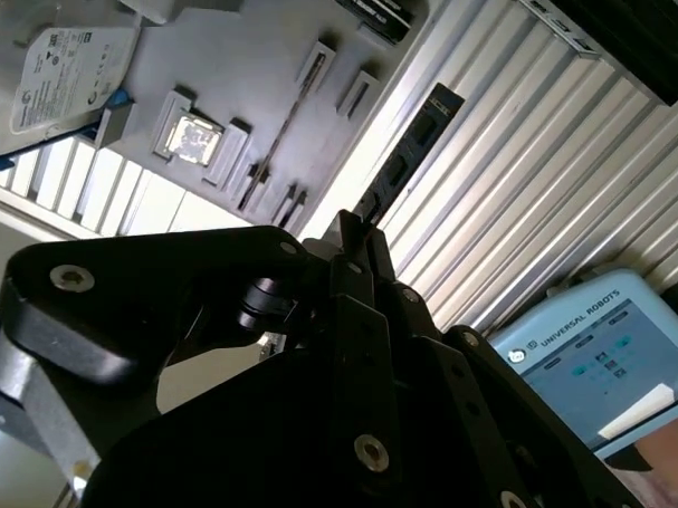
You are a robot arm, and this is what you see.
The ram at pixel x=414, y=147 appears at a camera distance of 0.138 meters.
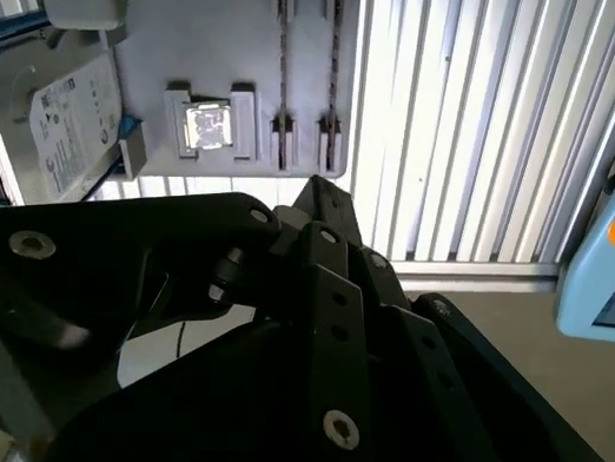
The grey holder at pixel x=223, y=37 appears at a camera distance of 0.319 meters.
